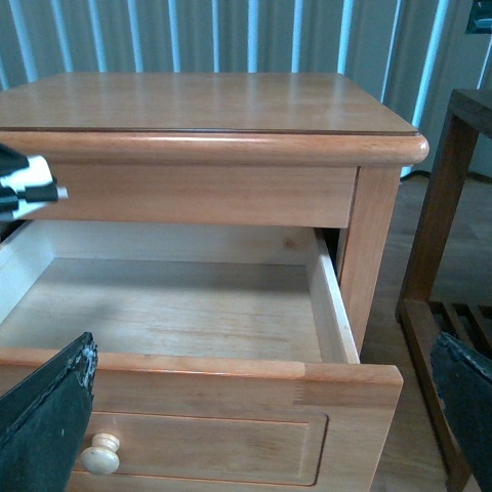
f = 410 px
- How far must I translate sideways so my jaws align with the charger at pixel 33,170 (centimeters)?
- 12.4 cm to the left
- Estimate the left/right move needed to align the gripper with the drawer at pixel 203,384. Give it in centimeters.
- 2.0 cm to the left
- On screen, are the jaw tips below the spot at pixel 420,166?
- yes
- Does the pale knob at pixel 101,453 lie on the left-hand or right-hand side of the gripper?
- left
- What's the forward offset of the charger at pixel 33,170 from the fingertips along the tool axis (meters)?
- 0.162 m
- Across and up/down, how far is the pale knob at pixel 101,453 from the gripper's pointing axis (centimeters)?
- 8.6 cm to the left, 17.4 cm down
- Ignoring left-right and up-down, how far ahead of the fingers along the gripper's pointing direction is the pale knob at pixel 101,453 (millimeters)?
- 85 mm
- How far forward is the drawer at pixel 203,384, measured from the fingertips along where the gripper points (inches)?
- 3.8 in
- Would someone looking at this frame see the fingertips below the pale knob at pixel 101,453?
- no
